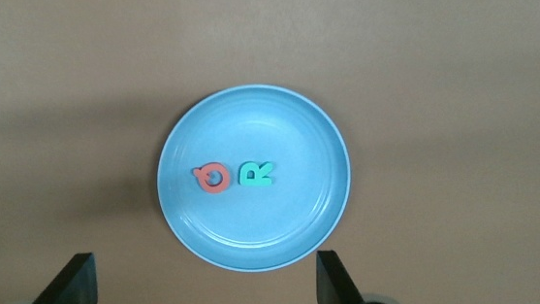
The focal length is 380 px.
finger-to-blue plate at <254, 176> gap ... 9.1in.
